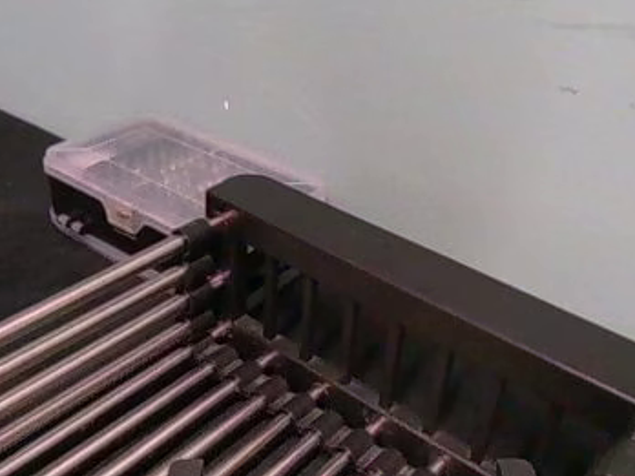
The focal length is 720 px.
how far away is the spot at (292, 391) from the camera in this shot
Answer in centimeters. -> 33.9 cm
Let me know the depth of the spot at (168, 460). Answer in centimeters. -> 29.1 cm
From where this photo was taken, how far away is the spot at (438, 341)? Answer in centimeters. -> 27.2 cm
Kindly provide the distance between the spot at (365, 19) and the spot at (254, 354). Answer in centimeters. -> 17.9 cm
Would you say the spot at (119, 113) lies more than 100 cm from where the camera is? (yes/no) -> No
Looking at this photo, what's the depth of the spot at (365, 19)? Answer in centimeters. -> 37.0 cm
